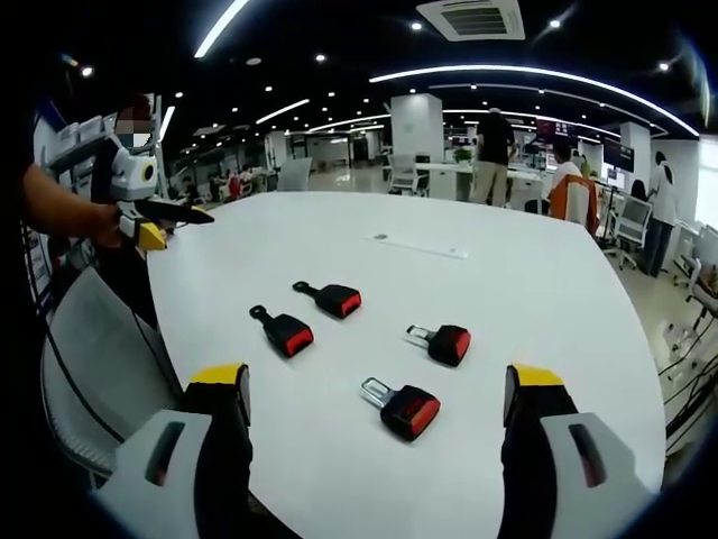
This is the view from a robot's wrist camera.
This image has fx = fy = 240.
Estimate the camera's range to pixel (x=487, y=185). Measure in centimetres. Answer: Around 249.8 centimetres
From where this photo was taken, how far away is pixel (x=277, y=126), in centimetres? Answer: Around 562.8 centimetres
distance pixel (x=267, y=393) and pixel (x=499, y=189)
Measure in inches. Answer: Around 118.4 inches
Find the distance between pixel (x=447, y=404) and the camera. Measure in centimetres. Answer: Around 22.8 centimetres
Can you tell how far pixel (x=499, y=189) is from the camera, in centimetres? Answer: Around 246.4 centimetres
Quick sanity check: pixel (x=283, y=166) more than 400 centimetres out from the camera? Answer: No
